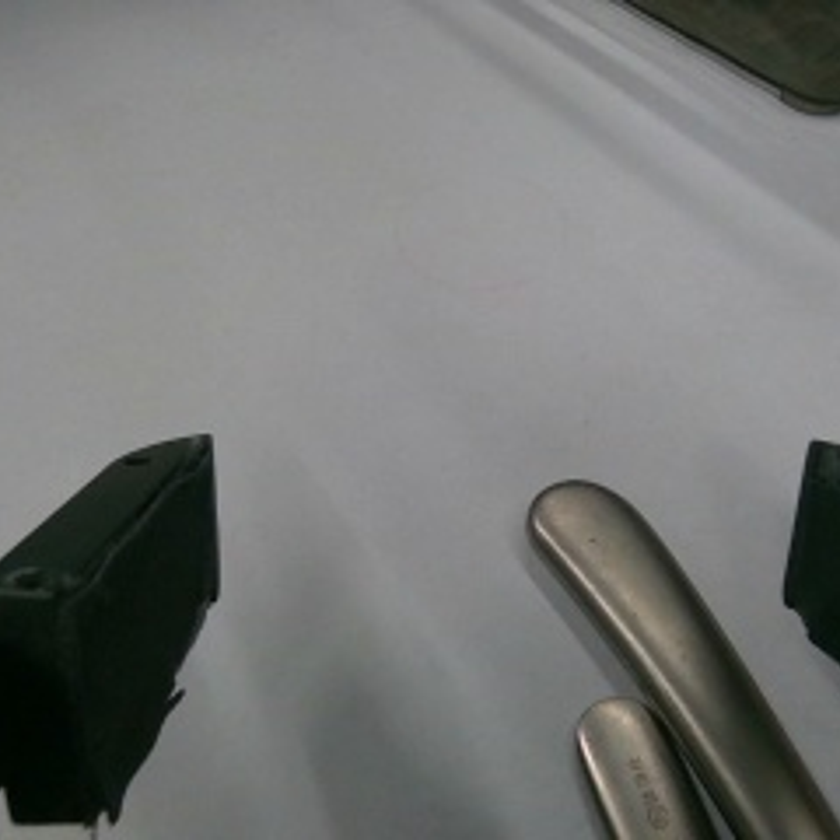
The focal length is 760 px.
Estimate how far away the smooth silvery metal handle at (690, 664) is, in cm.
11.4
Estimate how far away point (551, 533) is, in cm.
12.5
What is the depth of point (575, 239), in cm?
16.9
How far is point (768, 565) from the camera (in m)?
0.123
